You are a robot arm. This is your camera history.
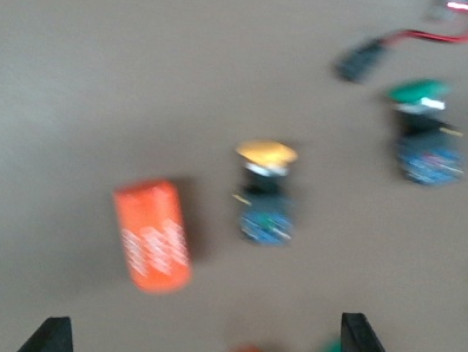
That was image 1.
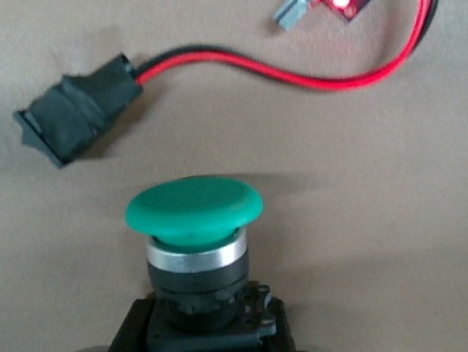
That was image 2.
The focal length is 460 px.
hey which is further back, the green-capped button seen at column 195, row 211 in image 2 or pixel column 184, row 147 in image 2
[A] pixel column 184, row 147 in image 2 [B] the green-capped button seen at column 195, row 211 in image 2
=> [A]
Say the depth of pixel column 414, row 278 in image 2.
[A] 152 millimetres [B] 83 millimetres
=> [A]
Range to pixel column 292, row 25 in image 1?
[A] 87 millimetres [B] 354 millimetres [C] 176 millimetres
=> [B]
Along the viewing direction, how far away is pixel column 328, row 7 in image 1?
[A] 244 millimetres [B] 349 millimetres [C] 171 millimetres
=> [B]
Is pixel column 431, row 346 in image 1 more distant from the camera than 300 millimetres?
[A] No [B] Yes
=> [B]
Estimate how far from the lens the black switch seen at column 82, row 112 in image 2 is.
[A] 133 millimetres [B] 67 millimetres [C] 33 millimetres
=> [A]
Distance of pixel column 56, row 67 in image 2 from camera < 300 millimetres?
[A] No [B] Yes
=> [B]
